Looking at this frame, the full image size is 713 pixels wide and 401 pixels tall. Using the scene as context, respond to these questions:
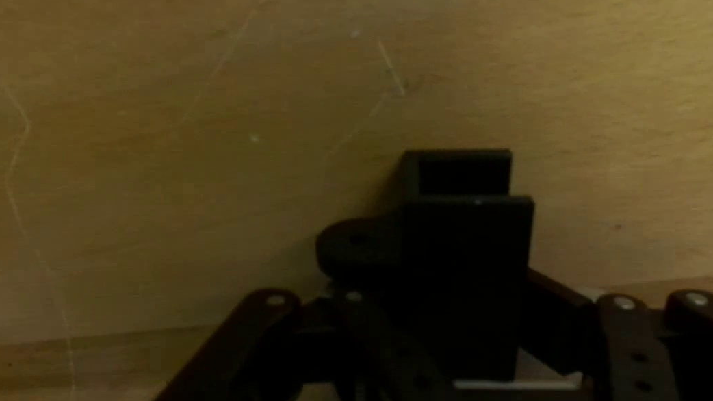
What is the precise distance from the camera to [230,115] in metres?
0.151

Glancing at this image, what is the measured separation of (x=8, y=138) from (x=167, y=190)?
56mm

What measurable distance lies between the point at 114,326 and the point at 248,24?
139 mm

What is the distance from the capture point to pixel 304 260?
173mm

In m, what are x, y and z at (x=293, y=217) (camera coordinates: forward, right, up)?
(0.166, -0.021, -0.006)

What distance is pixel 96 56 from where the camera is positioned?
0.488ft

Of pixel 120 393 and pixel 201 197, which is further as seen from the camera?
pixel 120 393

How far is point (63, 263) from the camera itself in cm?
19.2

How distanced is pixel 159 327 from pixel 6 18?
12.0 cm

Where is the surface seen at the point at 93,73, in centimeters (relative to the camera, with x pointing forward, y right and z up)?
(15.2, -8.0, 3.9)

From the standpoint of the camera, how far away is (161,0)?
0.138m

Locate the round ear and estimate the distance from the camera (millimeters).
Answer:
(344, 251), 142 millimeters

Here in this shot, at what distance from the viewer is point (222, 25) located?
0.139 meters

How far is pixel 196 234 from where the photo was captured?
0.574ft

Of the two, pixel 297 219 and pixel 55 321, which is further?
pixel 55 321

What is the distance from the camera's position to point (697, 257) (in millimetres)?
150

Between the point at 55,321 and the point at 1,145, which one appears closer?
the point at 1,145

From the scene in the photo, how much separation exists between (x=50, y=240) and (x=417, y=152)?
0.467ft
